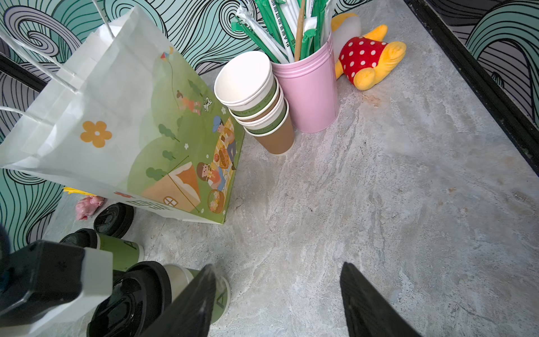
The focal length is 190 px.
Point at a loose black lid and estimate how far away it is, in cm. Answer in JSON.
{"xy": [114, 215], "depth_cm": 45.2}
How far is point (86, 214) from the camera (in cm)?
49.9
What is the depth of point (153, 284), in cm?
19.9
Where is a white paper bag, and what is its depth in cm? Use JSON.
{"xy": [116, 116], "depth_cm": 20.7}
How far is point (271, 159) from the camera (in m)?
0.40
